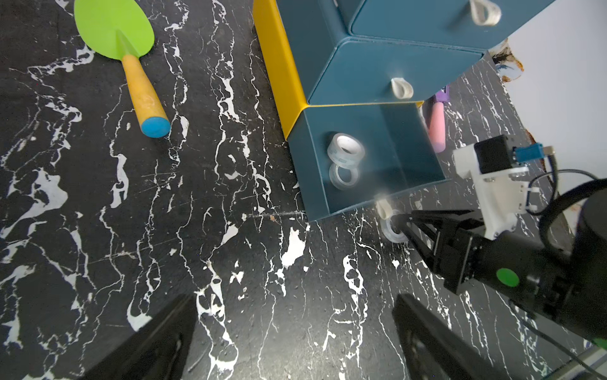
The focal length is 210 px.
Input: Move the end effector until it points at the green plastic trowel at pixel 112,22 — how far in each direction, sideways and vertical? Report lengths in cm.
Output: Left 21.4 centimetres, up 13.5 centimetres
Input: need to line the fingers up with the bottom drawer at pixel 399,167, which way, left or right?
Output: Right
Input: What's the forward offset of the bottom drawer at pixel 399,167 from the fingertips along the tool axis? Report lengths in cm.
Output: About 24.8 centimetres
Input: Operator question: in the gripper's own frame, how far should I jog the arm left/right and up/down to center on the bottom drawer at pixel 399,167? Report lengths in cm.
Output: Right 16.2 centimetres, down 3.9 centimetres
